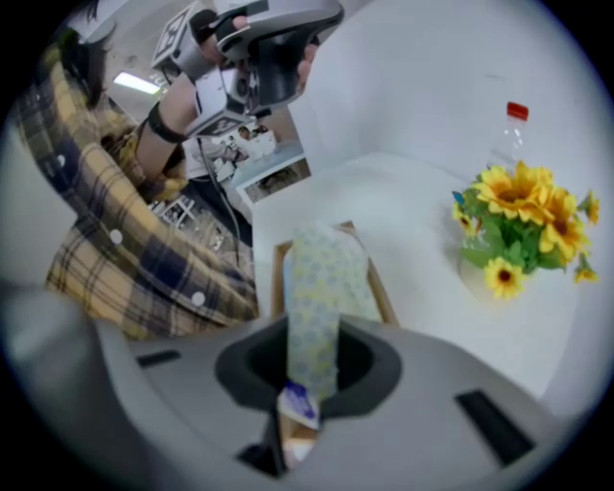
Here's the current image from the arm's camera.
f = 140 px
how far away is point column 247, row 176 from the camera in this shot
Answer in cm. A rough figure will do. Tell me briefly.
About 117 centimeters from the camera.
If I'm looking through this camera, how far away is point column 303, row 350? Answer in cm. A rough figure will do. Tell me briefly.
I'd say 8 centimeters.
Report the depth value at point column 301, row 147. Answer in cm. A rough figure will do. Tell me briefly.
I'd say 133 centimeters.
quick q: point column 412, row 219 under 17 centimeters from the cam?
No
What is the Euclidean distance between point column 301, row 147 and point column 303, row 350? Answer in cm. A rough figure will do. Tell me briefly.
Estimated: 163 centimeters.
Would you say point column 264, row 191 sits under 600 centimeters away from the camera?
Yes
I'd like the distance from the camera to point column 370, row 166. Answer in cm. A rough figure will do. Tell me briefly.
Estimated at 49 centimeters.
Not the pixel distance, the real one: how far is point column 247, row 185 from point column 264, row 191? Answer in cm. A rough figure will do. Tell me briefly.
About 215 centimeters, straight-line.
